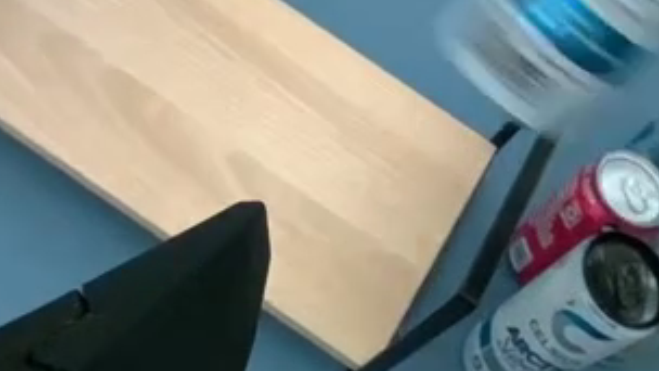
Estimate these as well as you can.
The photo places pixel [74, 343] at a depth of 6.8 centimetres.
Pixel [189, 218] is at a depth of 43.4 centimetres.
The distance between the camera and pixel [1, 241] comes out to 44.7 centimetres.
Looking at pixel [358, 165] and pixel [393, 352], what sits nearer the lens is pixel [393, 352].
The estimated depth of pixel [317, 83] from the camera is 50.7 centimetres.
